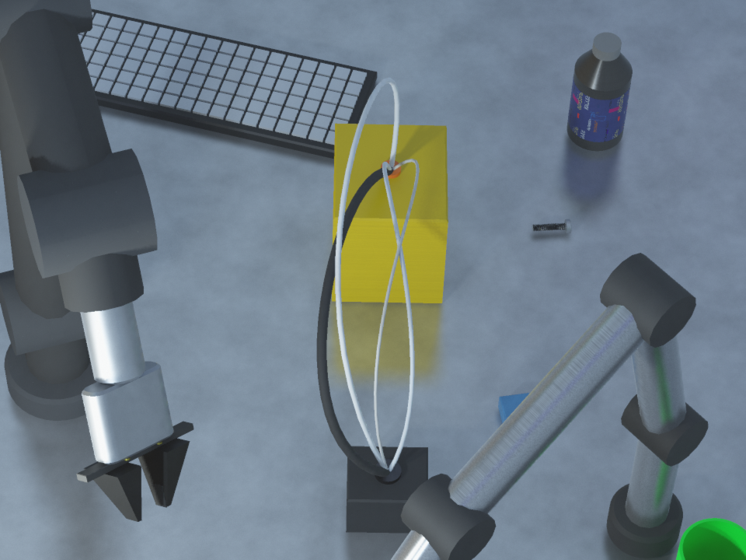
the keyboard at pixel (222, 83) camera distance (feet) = 8.7
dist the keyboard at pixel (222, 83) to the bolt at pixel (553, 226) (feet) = 1.3
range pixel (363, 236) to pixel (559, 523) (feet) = 1.1
